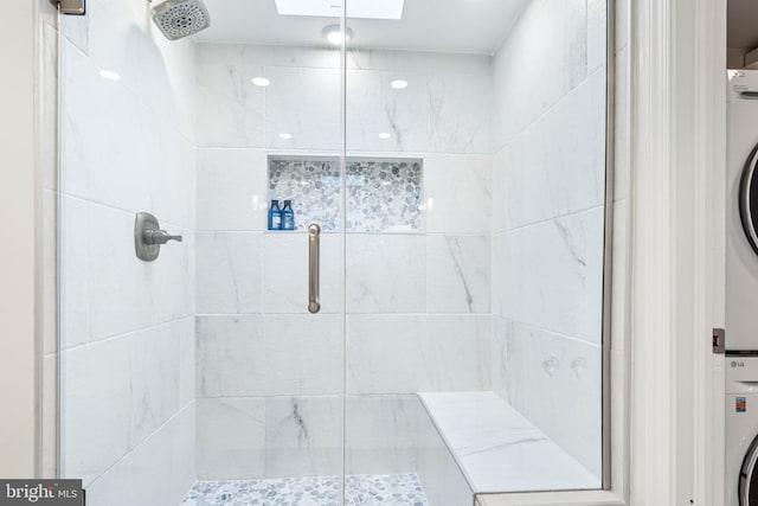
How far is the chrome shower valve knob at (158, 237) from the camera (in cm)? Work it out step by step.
Edges: (147, 212), (147, 262)
True size ≈ 16.1 cm
Apparent size = 262 − 212 = 50 px
Focal length ≈ 450 px
Distance from the camera = focal length × true size ÷ apparent size = 450 × 16.1 ÷ 50 = 144.9 cm
